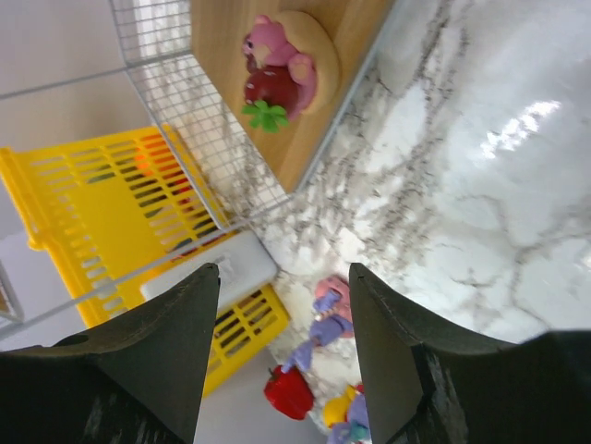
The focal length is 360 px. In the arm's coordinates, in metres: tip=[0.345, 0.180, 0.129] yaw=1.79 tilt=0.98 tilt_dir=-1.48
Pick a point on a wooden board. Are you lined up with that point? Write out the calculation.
Wooden board: at (223, 22)
Spot straight below the gripper: (460, 176)
Offset right in the image ≈ -0.225 m
Offset up in the image ≈ 0.033 m
Image right, in the arm's axes = (cos(yaw), sin(yaw)) = (cos(1.79), sin(1.79)) = (-0.217, 0.976)
Image up, in the arm's axes = (-sin(yaw), cos(yaw)) = (-0.976, -0.217)
Move = offset right × image right + offset up × image up = -0.225 × (-0.217, 0.976) + 0.033 × (-0.976, -0.217) = (0.017, -0.227) m
Goal = tip + move = (0.345, 0.180) + (0.017, -0.227) = (0.362, -0.047) m
Length of the move = √(0.017² + (-0.227)²) = 0.228 m
Lined up (within 0.02 m)? 0.228 ≥ 0.02, so no
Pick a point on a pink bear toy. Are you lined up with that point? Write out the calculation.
Pink bear toy: at (265, 43)
Spot straight below the gripper: (460, 176)
Offset right in the image ≈ -0.108 m
Offset up in the image ≈ 0.051 m
Image right, in the arm's axes = (cos(yaw), sin(yaw)) = (cos(1.79), sin(1.79)) = (-0.217, 0.976)
Image up, in the arm's axes = (-sin(yaw), cos(yaw)) = (-0.976, -0.217)
Move = offset right × image right + offset up × image up = -0.108 × (-0.217, 0.976) + 0.051 × (-0.976, -0.217) = (-0.026, -0.116) m
Goal = tip + move = (0.345, 0.180) + (-0.026, -0.116) = (0.319, 0.064) m
Length of the move = √((-0.026)² + (-0.116)²) = 0.119 m
Lined up (within 0.02 m)? 0.119 ≥ 0.02, so no
